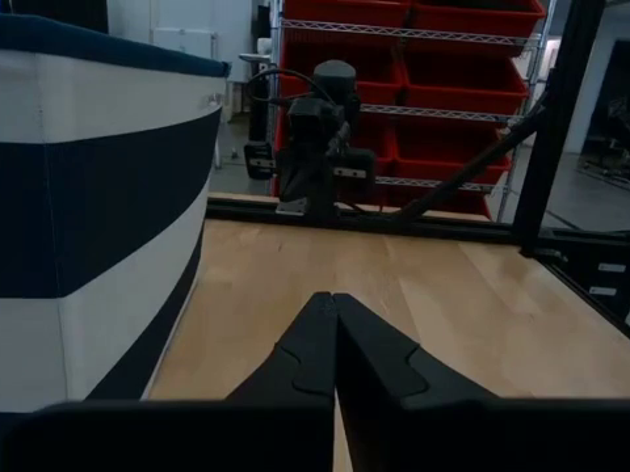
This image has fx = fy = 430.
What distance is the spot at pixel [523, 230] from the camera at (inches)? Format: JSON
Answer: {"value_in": 29.6}
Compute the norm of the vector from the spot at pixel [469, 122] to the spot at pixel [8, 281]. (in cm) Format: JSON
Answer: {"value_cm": 215.9}
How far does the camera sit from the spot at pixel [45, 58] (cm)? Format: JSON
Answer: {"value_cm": 13.2}
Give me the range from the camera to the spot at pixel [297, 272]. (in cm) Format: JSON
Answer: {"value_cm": 58.1}
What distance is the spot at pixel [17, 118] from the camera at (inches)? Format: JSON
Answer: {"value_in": 5.4}
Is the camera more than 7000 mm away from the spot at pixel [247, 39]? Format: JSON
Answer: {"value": false}
